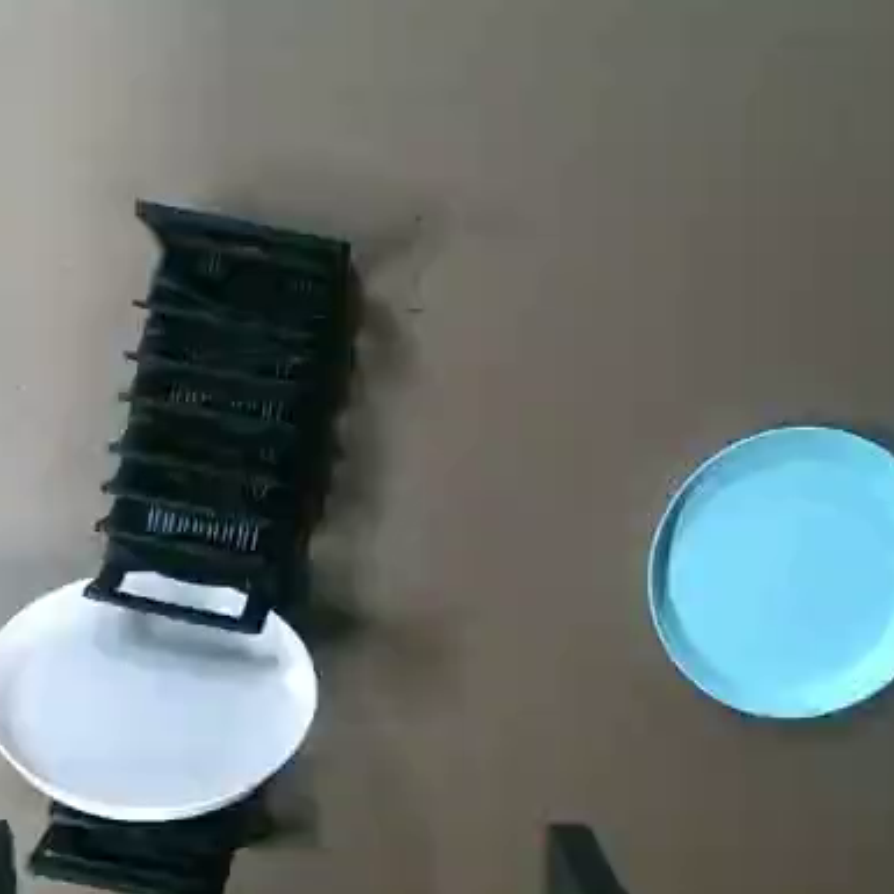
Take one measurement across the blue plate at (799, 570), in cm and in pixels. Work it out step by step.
Real size: about 18.5 cm
Opposite edges: (798, 428), (798, 716)
Size in pixels = 716 - 428 = 288 px
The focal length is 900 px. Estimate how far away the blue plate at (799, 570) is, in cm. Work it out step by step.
Distance from the camera = focal length * real size / size in pixels = 900 * 18.5 / 288 = 57.8 cm
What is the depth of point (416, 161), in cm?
55.3
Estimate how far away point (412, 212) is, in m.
0.56
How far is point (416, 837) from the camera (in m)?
0.61
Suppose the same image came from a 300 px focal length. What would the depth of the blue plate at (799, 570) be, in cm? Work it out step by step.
Distance from the camera = focal length * real size / size in pixels = 300 * 18.5 / 288 = 19.3 cm
